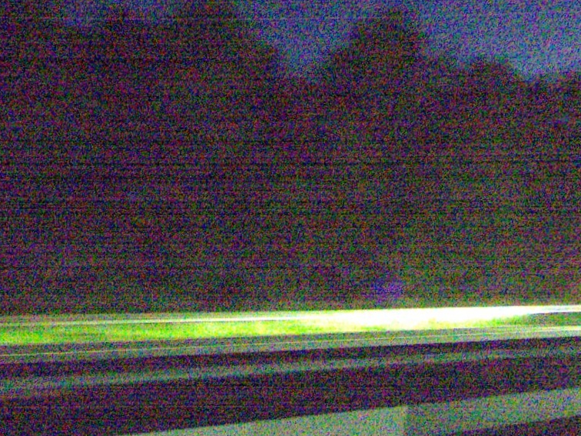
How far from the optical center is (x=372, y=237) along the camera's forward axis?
3633 cm

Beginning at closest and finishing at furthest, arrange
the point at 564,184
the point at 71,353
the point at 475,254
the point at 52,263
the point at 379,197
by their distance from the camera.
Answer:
1. the point at 71,353
2. the point at 52,263
3. the point at 379,197
4. the point at 475,254
5. the point at 564,184

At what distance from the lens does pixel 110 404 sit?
525 cm

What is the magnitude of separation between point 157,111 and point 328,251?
9.68 metres

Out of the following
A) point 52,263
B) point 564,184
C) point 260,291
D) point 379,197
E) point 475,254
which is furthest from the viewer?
point 564,184

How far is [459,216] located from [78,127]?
19.8m

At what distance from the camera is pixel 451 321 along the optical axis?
105ft

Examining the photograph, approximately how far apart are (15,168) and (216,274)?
28.8 feet

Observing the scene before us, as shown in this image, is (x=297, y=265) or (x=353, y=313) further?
(x=297, y=265)

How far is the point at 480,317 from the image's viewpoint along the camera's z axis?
33111 millimetres

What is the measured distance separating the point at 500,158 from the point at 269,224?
1334cm

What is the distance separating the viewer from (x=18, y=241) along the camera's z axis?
25458 millimetres

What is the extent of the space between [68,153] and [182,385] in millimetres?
23392

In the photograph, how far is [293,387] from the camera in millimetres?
6247

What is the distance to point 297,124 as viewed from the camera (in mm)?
34203

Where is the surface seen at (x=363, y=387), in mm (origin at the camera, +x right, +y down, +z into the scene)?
(625, 1429, 6706)

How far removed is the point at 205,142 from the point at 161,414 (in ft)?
86.8

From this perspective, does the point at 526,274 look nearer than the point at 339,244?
No

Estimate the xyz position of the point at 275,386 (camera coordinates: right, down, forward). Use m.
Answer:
(-0.14, 1.34, 6.23)

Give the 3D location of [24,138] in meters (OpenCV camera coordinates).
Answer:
(-9.16, -2.67, 25.33)

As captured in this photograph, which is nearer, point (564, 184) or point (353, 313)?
point (353, 313)

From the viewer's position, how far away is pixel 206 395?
5674mm

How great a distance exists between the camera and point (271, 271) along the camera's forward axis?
3162 cm
